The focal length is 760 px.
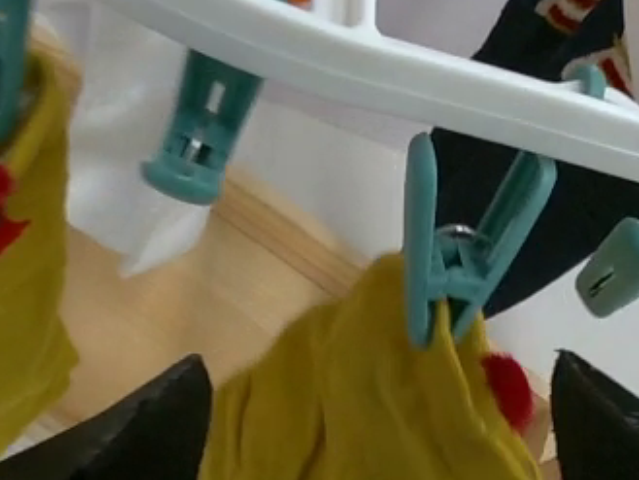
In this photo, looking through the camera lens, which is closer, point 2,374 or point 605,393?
point 605,393

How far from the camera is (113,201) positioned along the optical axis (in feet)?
1.11

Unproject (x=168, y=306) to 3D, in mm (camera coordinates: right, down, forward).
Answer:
(-108, 48, 558)

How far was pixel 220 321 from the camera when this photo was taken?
56.7 cm

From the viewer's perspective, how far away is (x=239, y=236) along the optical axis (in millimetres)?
614

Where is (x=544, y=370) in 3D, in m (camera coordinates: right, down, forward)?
(0.205, 0.118, 0.671)

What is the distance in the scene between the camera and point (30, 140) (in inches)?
7.67

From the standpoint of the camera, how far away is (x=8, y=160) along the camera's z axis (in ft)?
0.63

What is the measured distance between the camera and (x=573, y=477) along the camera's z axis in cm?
12.8

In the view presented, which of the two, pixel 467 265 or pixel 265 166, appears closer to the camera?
pixel 467 265

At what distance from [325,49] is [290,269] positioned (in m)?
0.50

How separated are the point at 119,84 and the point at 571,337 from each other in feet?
1.78

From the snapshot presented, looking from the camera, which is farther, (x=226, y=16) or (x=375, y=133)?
(x=375, y=133)

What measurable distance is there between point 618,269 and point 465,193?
234 millimetres

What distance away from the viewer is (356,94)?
124 mm

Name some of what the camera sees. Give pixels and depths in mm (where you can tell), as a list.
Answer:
- navy sock (546,49): 342 mm
- white black-striped sock (148,148)
- white hanger (344,51)
- yellow sock (344,447)
- teal peg (459,243): 174 mm

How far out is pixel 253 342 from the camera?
0.57 metres

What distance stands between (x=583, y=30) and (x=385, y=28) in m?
0.34
